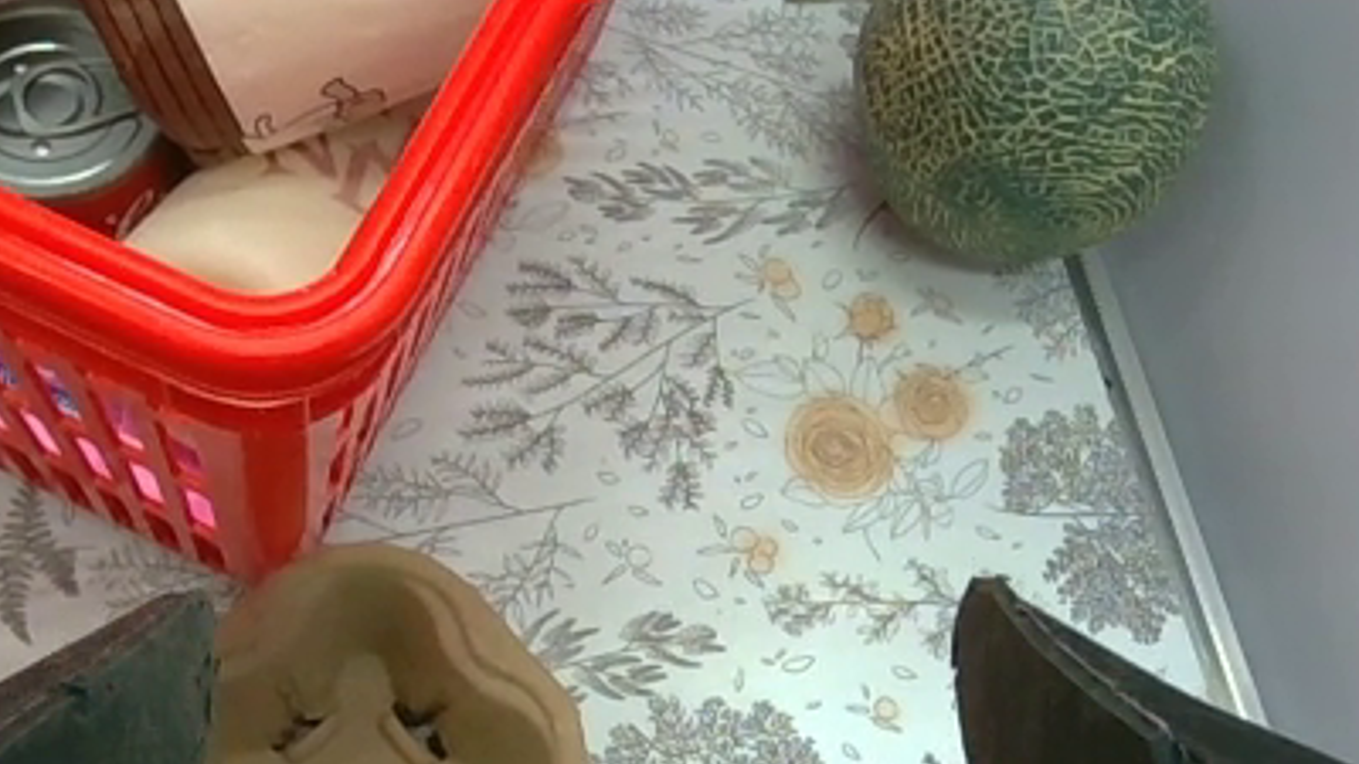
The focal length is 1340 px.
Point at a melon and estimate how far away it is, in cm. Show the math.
Position in the image: (1037, 62)
Endpoints: (864, 120), (1213, 45)
Size in pixels = sqrt((1213 - 864)**2 + (120 - 45)**2) = 357 px
True size ~ 11.1 cm
Depth = focal length * true size / size in pixels = 1340 * 11.1 / 357 = 41.7 cm
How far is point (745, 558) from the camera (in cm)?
44.7
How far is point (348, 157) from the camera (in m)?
0.354
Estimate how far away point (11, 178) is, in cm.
34.4
